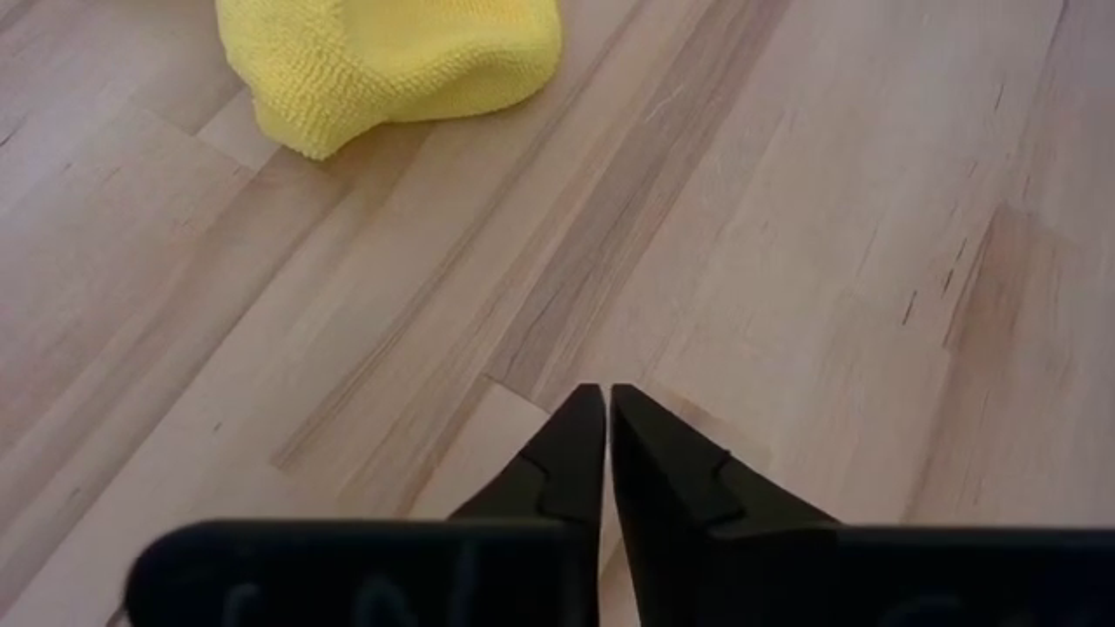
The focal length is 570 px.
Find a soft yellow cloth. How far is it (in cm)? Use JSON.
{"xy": [351, 63], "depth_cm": 14.0}
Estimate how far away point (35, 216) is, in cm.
15.9
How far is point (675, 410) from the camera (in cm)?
17.6
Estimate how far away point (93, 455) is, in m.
0.15
